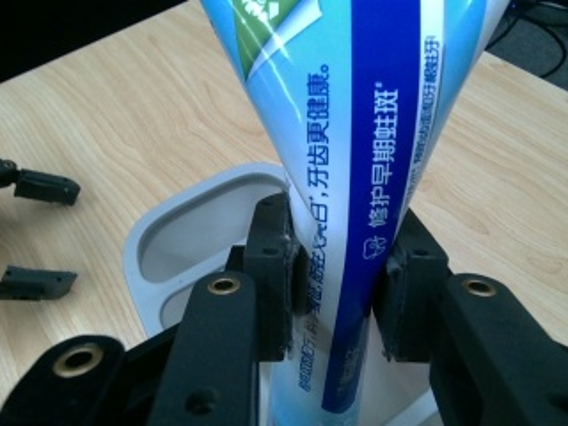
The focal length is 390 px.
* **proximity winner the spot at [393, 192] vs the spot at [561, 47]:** The spot at [393, 192]
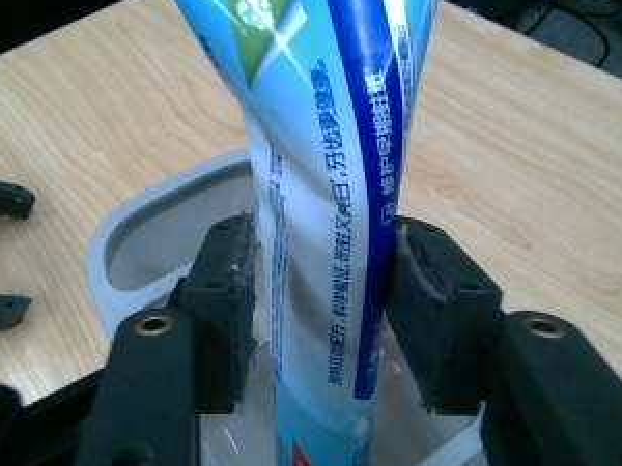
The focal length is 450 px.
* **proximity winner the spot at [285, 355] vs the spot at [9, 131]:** The spot at [285, 355]
